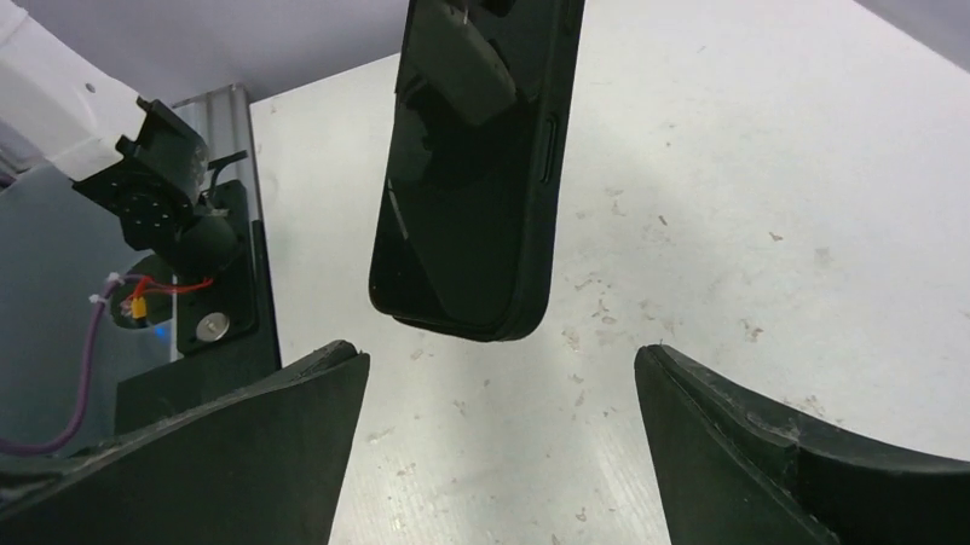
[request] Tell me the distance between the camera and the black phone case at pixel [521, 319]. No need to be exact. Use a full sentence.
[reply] Along the camera's viewing axis, the black phone case is 0.14 m out.
